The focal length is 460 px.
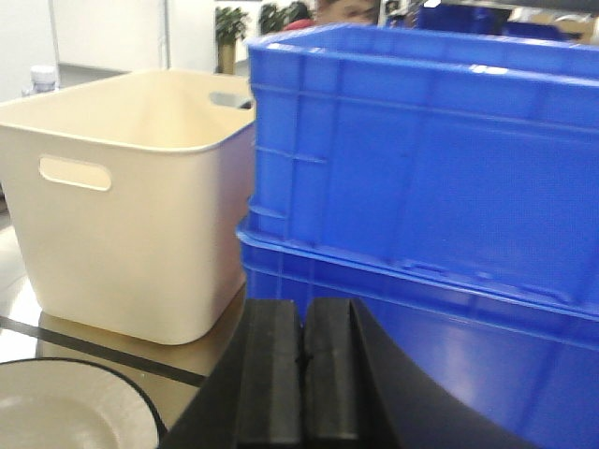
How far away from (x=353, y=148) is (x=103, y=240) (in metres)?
0.267

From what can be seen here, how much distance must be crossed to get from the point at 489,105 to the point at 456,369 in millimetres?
225

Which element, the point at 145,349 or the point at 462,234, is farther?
the point at 145,349

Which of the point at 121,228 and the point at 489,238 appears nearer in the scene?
the point at 489,238

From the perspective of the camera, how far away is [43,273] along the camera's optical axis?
507mm

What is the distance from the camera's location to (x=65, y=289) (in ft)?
1.665

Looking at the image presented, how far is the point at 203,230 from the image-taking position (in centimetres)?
45.3

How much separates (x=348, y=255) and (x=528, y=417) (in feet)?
0.681

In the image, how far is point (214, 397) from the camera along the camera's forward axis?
78mm

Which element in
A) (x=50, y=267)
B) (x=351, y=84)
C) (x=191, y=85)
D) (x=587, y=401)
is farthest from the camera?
(x=191, y=85)

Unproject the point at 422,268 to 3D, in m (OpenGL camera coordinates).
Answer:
(0.101, -0.048, -0.371)

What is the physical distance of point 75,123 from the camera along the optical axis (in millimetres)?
577

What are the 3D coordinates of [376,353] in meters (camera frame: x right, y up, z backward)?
(0.016, -0.028, -0.090)

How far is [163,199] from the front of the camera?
0.417 m

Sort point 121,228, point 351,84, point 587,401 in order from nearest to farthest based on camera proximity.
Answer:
point 351,84 → point 587,401 → point 121,228

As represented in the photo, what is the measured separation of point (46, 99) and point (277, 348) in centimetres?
53.9

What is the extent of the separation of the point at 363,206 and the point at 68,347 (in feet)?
1.177

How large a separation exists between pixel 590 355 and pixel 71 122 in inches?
23.07

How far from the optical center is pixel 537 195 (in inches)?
12.74

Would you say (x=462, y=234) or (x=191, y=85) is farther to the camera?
(x=191, y=85)

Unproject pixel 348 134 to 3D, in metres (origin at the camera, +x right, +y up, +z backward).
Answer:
(0.039, 0.056, -0.347)

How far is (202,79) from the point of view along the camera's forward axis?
0.722 metres

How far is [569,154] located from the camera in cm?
30.7
